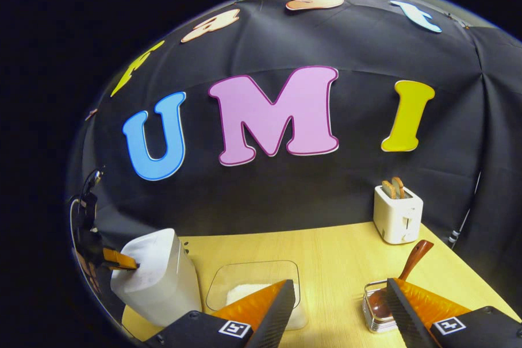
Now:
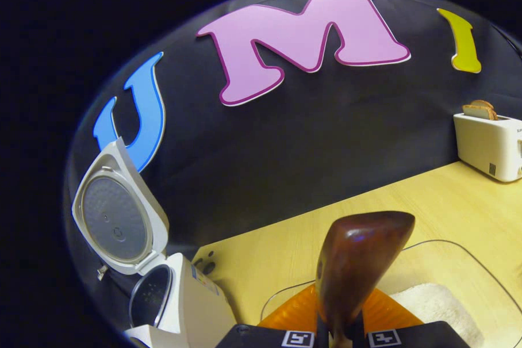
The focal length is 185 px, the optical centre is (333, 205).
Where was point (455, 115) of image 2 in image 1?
[375, 187]
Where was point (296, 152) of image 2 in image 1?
[255, 198]
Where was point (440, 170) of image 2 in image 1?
[354, 225]
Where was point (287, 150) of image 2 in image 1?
[250, 196]
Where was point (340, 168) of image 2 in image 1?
[279, 212]
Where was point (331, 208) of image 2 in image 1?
[272, 235]
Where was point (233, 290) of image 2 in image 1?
[198, 269]
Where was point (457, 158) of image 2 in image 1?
[372, 219]
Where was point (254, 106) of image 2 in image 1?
[237, 169]
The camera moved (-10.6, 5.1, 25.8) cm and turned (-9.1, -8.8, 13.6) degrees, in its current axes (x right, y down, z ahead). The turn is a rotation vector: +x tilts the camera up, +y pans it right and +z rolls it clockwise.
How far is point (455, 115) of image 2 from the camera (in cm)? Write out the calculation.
Same point in image 1: (375, 187)
Lens distortion: too large to triangulate
Depth: about 36.7 cm
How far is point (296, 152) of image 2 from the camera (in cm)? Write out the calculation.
Same point in image 1: (255, 198)
Lens distortion: too large to triangulate
Depth: about 34.7 cm
